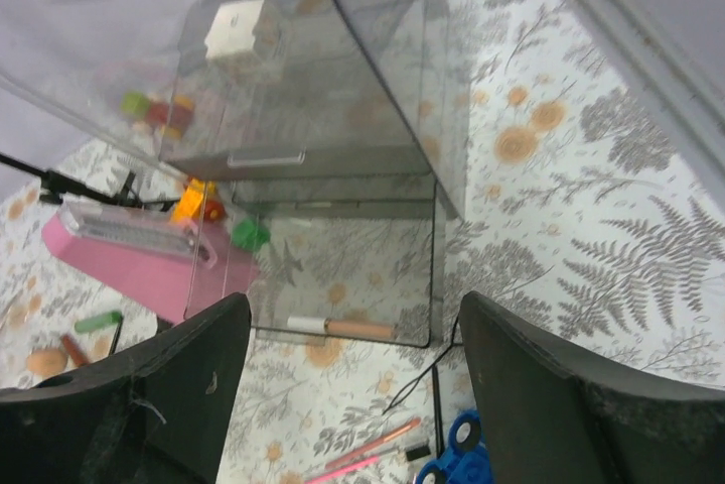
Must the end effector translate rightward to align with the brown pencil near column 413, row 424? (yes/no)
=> yes
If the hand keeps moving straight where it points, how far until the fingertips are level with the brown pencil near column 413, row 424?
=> 0.05 m
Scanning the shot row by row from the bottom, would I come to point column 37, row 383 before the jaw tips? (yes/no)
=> yes
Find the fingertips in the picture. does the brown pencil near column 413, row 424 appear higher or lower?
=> lower
